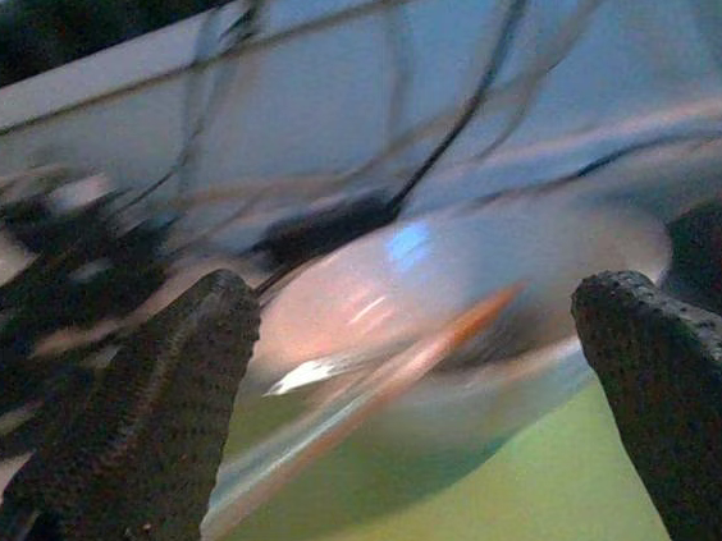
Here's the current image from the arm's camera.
What depth would a depth sensor at the camera report for the bowl at 538,260 (cm)?
About 24.5 cm.
What distance separates point 684,431 from the camera (cm)?
6.8 cm from the camera.
Which lies at a shorter distance from the camera: point 278,331 or point 327,9?
Point 278,331, I think.
does the camera sit more than 15 cm from point 328,266
yes
Please tell me the depth of point 214,35 as seen from the camera. I need it in cm.
Depth: 46.1 cm.
